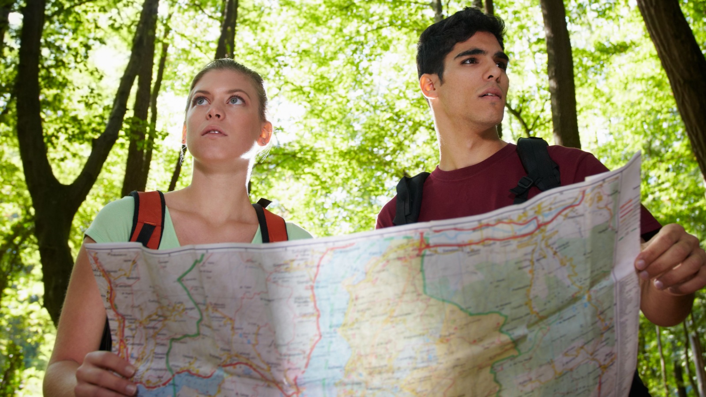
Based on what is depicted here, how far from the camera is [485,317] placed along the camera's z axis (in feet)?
4.65

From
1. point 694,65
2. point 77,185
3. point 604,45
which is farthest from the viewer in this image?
point 604,45

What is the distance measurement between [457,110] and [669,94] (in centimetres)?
1471

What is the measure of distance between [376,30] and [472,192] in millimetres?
12462

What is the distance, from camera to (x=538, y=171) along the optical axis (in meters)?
2.21

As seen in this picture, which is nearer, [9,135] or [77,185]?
[77,185]

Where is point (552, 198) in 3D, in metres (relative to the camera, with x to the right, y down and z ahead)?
(0.50, 0.00, 1.38)

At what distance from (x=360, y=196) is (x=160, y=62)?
20.4 feet

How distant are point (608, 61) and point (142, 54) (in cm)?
1216

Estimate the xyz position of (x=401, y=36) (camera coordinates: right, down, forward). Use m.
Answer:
(1.31, -4.38, 14.96)

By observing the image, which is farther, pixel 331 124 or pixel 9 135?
pixel 331 124

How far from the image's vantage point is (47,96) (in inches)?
400

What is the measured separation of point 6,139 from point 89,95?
200 inches

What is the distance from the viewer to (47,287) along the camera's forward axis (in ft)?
21.2

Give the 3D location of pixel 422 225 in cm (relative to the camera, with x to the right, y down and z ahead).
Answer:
(17, 7, 136)

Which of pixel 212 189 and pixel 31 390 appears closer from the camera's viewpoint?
pixel 212 189

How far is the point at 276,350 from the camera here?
56.2 inches

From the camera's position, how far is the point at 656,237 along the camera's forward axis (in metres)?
1.50

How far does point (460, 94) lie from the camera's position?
2.72 m

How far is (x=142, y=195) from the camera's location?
7.06 ft

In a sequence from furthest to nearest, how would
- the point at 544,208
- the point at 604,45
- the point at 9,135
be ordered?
the point at 604,45
the point at 9,135
the point at 544,208

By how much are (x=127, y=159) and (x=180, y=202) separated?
24.4 ft

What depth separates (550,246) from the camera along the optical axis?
1399 millimetres
